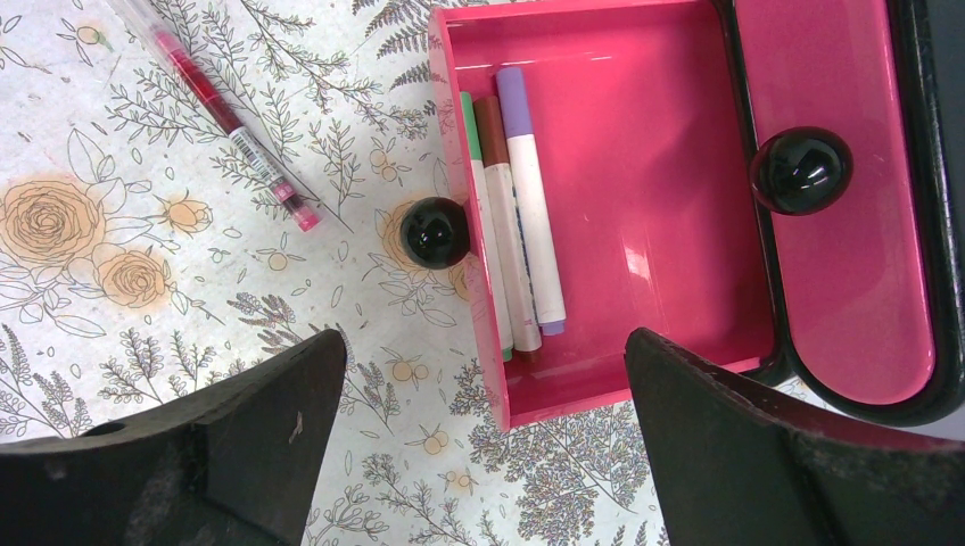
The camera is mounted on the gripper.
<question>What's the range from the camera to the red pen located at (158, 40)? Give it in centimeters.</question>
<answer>23.0</answer>
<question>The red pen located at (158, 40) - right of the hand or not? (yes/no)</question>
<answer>No</answer>
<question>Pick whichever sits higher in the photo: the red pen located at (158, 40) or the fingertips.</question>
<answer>The red pen located at (158, 40)</answer>
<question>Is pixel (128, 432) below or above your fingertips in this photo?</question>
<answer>Below</answer>
